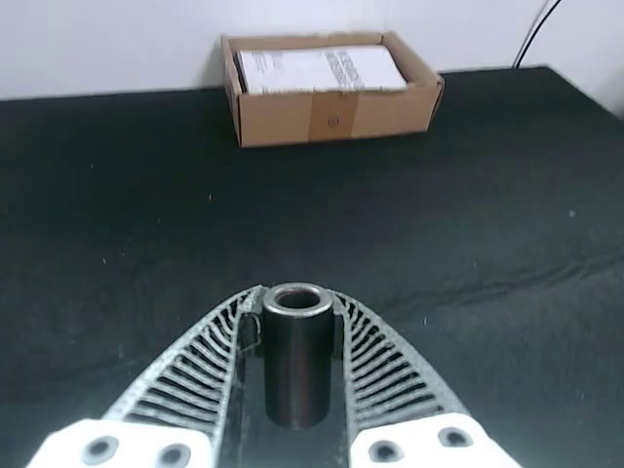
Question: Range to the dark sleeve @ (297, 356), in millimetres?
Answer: 116 millimetres

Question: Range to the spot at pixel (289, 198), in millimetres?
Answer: 342 millimetres

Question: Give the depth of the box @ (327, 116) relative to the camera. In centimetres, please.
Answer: 38.0 centimetres

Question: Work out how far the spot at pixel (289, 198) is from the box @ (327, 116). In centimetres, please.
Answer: 8.8 centimetres

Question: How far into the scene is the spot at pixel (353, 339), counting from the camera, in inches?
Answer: 4.3 inches

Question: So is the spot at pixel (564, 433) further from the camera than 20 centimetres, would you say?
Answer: yes

